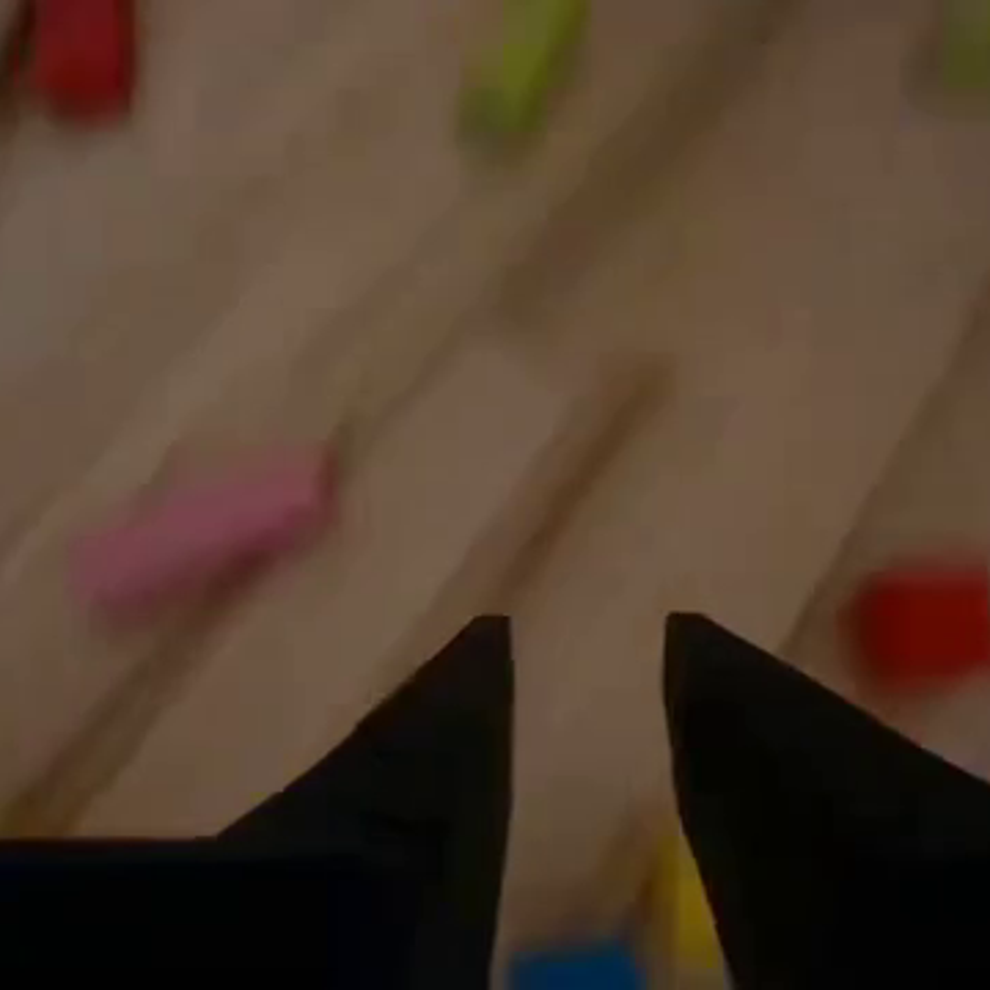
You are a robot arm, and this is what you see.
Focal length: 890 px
Input: Does the pink bar near [204, 532] lie closer than 8 cm to the tips of the claw?
Output: No
Input: If the gripper were to line up with the small red cube near [925, 622], would it shift left or right?
Output: Right
Input: how far in front of the tool tip is the small red cube near [925, 622], along the approach
Give it in centimeters. No need to be exact.
Output: Approximately 11 cm
